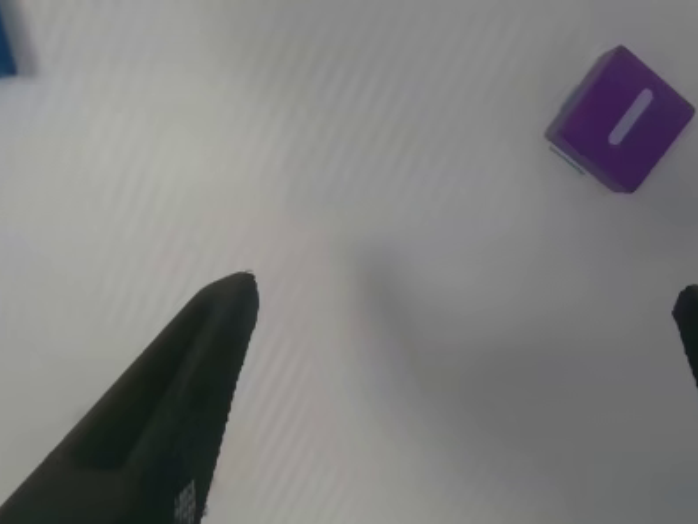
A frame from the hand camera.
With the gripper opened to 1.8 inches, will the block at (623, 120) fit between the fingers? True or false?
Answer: True.
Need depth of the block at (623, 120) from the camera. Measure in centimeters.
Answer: 15.7
